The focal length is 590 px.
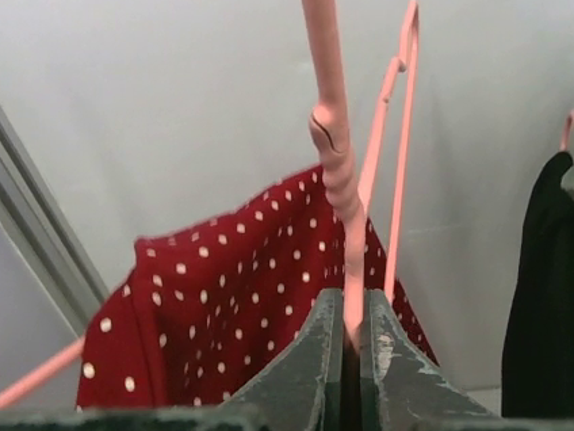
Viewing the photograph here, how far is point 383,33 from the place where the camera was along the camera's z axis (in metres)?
0.388

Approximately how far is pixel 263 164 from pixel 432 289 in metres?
0.202

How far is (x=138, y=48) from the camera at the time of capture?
1.339 feet

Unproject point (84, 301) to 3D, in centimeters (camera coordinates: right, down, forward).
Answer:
(-17.6, 7.6, 54.2)

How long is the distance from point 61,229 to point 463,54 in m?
0.346

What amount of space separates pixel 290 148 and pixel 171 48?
4.30 inches

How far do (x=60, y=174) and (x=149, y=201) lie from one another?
6.9 cm

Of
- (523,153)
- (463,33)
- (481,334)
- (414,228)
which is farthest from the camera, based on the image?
(481,334)

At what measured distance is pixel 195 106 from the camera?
433 millimetres

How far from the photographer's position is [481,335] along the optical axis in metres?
0.572

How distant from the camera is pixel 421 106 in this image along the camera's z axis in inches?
16.50

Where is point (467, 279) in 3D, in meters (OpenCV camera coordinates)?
(0.168, 0.060, 0.525)

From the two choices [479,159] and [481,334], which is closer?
[479,159]

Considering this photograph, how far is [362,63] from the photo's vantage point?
0.404 metres

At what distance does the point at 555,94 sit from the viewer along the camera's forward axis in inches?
15.92

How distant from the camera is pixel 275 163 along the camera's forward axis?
0.459m

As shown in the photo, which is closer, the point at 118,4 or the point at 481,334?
the point at 118,4
